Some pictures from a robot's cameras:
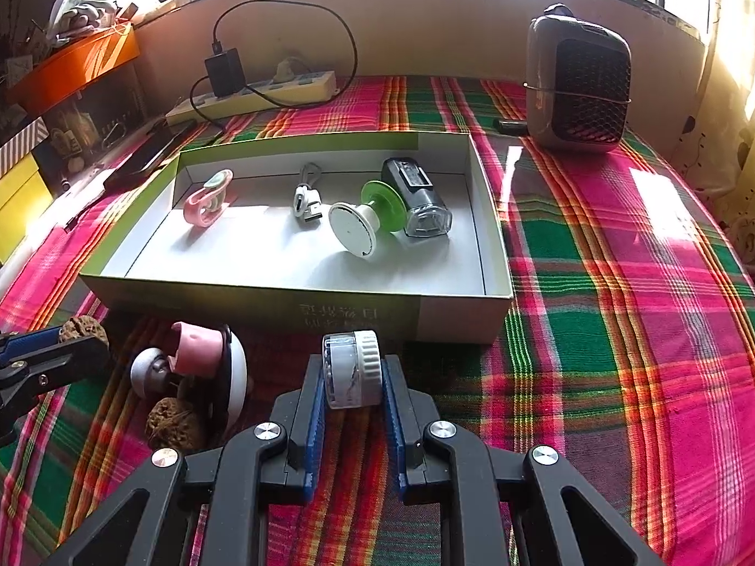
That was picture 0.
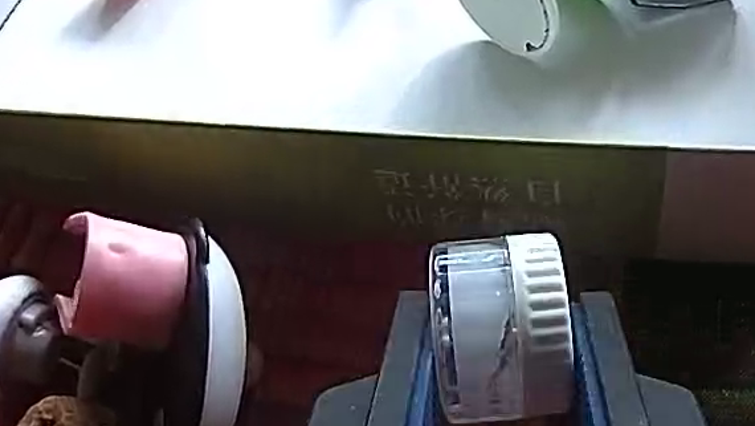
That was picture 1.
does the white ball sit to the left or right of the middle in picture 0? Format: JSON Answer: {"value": "left"}
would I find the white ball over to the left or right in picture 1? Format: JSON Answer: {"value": "left"}
